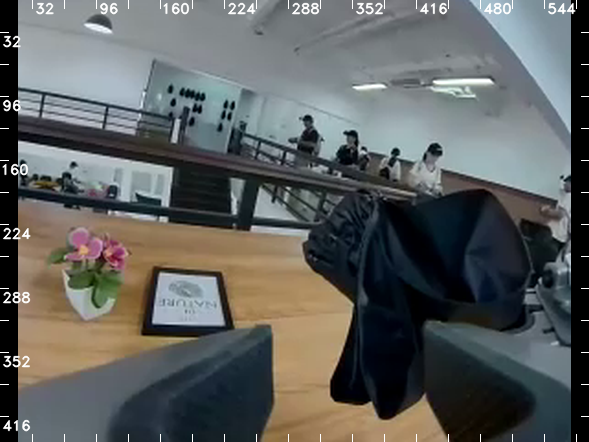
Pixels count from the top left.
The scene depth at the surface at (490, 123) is 148.1 inches.
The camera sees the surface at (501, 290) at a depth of 4.9 inches.
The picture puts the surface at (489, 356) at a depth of 2.2 inches.
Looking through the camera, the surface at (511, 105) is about 137.1 inches away.
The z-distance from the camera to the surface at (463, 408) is 2.5 inches.
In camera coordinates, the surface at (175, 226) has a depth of 33.4 inches.
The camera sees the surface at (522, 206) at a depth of 134.4 inches.
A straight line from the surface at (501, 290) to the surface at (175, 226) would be 34.2 inches long.
